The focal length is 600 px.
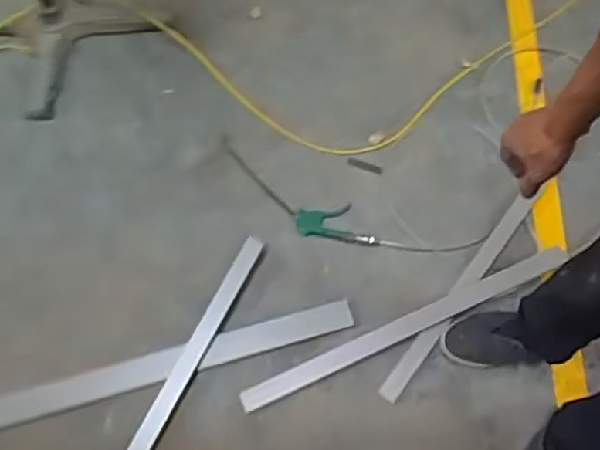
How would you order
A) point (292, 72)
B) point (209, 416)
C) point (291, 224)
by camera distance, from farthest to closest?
point (292, 72) > point (291, 224) > point (209, 416)

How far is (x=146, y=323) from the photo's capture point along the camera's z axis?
4.241 feet

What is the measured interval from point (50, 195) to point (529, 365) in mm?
1083

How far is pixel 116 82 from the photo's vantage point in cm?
146.4

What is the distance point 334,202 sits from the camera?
1327mm

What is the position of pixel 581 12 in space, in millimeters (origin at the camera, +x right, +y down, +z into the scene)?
(708, -534, 1499)

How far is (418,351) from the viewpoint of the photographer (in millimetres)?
1181

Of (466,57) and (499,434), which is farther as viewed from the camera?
(466,57)

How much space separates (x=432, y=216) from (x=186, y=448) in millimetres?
676

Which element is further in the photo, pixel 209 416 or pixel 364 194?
pixel 364 194

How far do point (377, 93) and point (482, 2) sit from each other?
40.8 centimetres

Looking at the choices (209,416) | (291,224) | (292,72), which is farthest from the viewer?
(292,72)

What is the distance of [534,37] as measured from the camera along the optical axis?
1.497 m

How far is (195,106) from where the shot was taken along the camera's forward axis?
1436mm

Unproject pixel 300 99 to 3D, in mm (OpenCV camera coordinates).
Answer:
(2, -299, 1432)

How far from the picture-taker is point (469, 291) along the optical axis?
3.940 feet

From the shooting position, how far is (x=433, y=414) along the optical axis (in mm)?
1146

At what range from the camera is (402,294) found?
122.3 cm

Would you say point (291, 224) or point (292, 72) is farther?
point (292, 72)

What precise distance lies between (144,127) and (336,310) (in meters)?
0.612

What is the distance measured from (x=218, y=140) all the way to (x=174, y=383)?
553 mm

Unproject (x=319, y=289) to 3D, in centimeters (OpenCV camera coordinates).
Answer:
(3.9, 13.2, 124.4)

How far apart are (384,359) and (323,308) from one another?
6.12 inches
